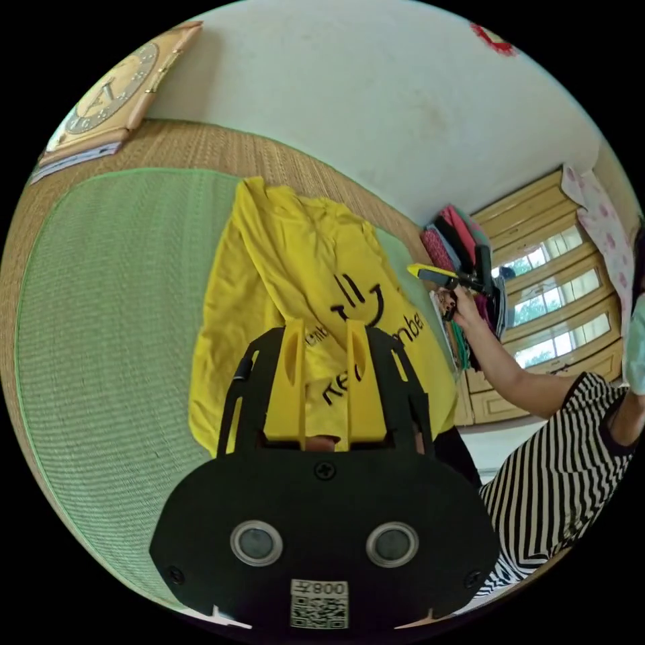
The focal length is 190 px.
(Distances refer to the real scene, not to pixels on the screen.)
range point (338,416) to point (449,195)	121.9 cm
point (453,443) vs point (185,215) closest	point (185,215)
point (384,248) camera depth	51.3 cm
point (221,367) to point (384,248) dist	52.0 cm
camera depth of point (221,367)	16.5 cm
